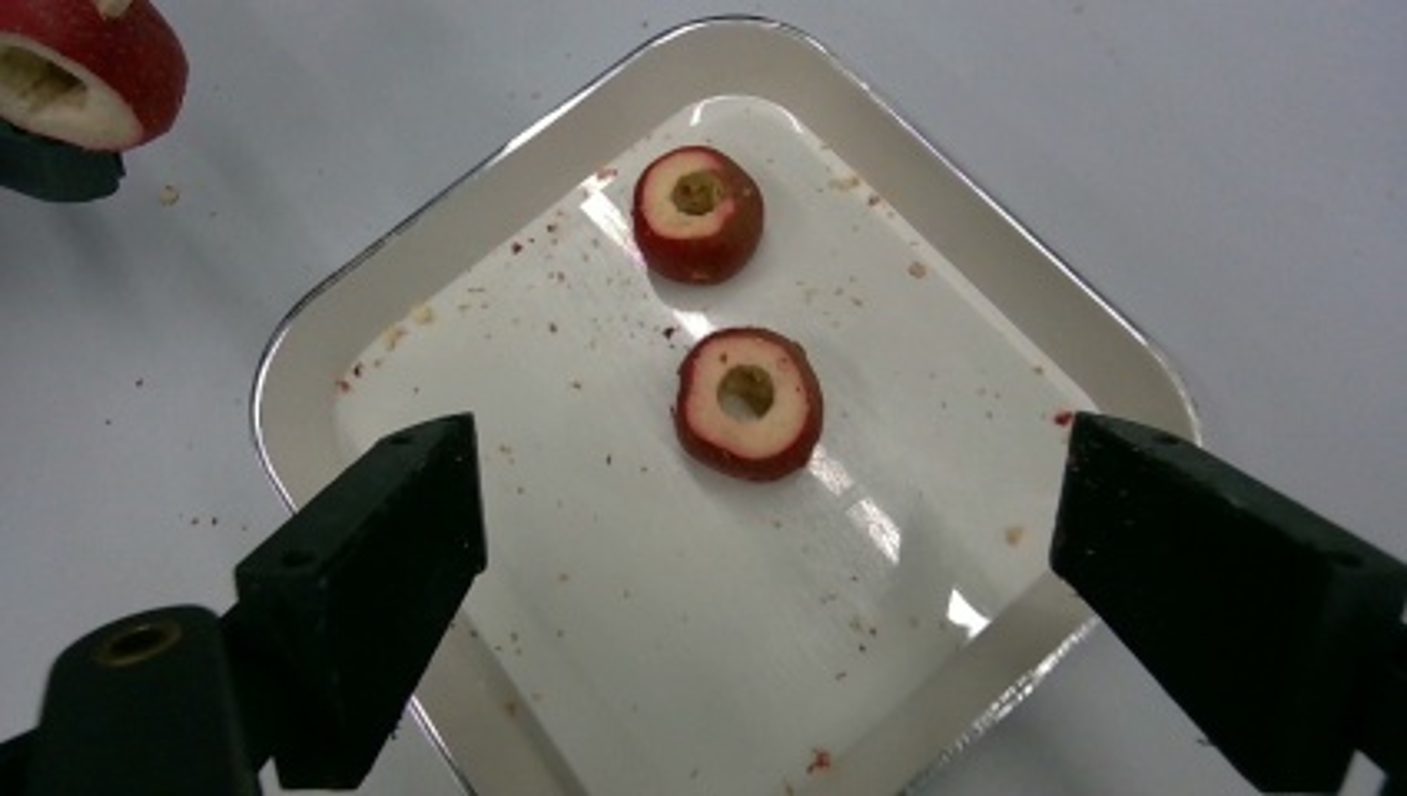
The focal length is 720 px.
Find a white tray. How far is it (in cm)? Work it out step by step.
Pixel: (731, 638)
Edge pixels: (501, 155), (949, 752)
Apparent size = sqrt((949 - 501)^2 + (752 - 155)^2) = 746 px
Actual size: about 15.0 cm
Depth = focal length * actual size / apparent size = 720 * 15.0 / 746 = 14.5 cm
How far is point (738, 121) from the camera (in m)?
0.177
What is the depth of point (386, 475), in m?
0.077
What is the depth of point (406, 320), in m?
0.170
